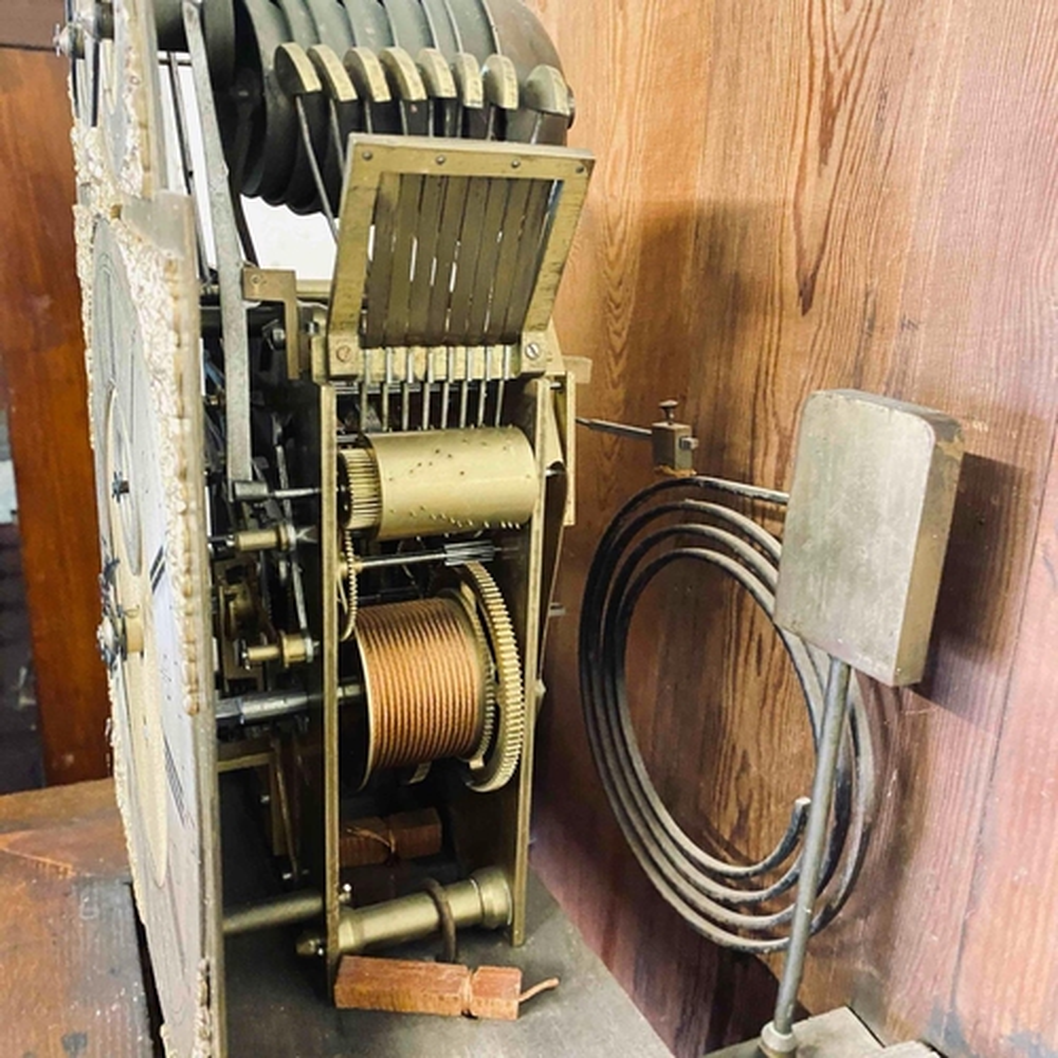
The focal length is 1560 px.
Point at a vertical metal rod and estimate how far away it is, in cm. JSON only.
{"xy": [809, 862], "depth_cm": 49.2}
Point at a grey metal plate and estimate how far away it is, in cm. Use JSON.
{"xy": [868, 530], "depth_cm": 45.9}
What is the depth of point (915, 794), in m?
0.504
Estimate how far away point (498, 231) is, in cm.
49.9
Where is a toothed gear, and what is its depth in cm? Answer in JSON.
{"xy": [504, 682], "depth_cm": 56.3}
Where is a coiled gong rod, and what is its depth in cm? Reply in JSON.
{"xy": [618, 752], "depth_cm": 62.5}
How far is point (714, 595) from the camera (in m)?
0.597
